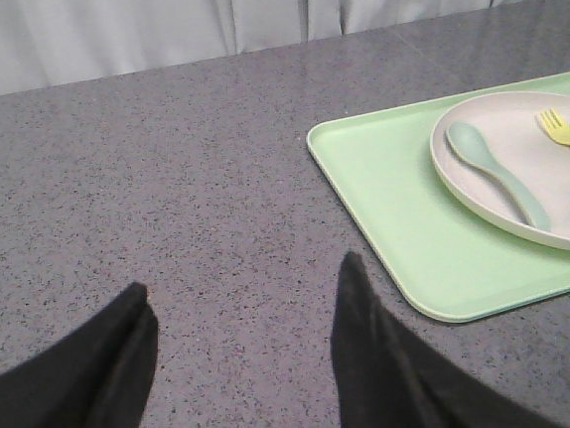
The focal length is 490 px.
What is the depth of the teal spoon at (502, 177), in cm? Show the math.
Physical size: about 13.9 cm
Endpoints: (450, 125), (550, 225)
Size in the image = sqrt((550 - 450)^2 + (225 - 125)^2) = 141 px
Depth = focal length * physical size / size in the image = 490 * 13.9 / 141 = 48.3 cm
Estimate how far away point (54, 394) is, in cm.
7.1
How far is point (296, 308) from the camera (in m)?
0.370
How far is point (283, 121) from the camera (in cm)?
56.5
